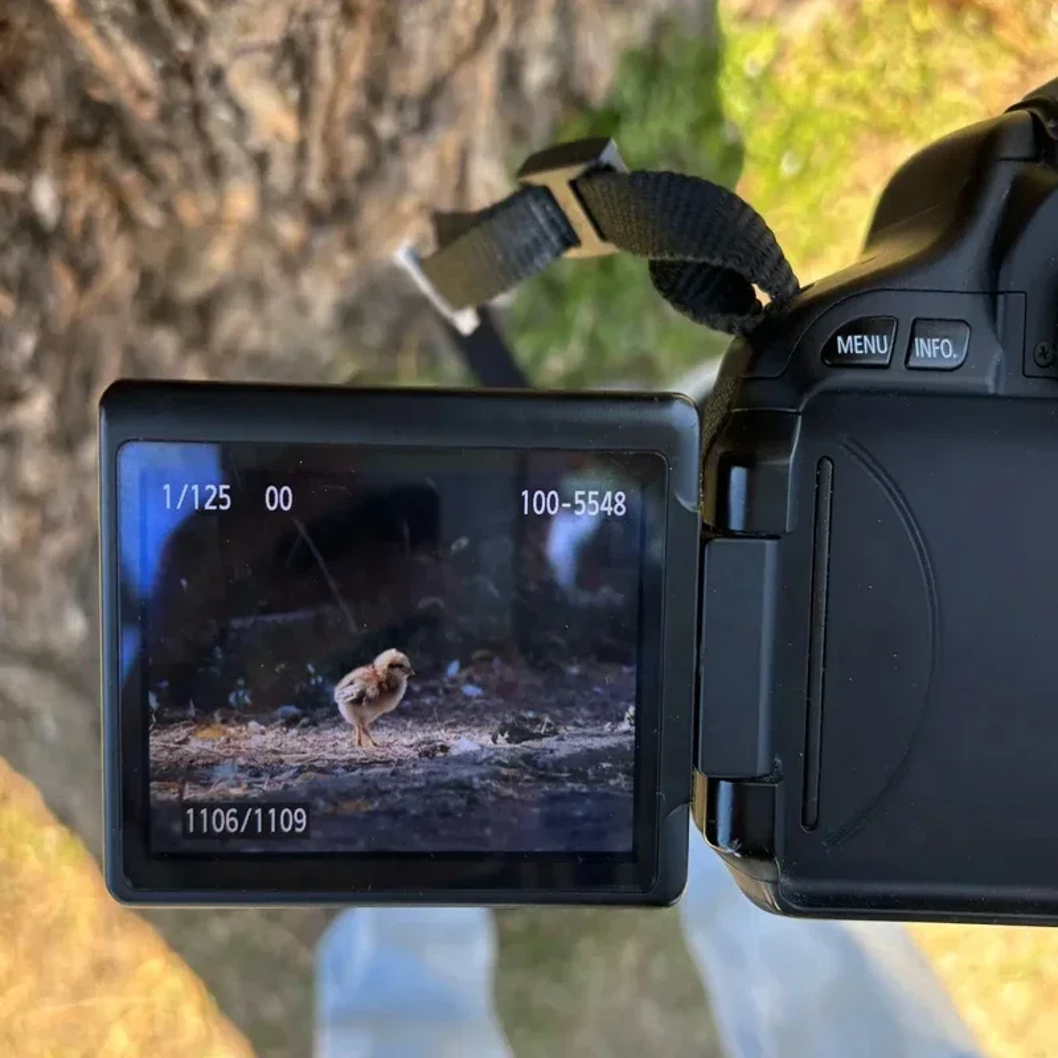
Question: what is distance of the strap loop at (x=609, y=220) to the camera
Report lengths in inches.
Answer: 8.9 in

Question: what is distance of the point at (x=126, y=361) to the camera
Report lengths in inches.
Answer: 11.3 in

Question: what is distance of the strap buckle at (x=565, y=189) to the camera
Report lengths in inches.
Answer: 9.1 in

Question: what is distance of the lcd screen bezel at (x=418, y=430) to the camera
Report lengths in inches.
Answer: 7.9 in

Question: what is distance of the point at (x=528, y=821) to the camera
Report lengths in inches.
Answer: 8.2 in

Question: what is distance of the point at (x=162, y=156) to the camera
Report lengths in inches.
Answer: 10.6 in

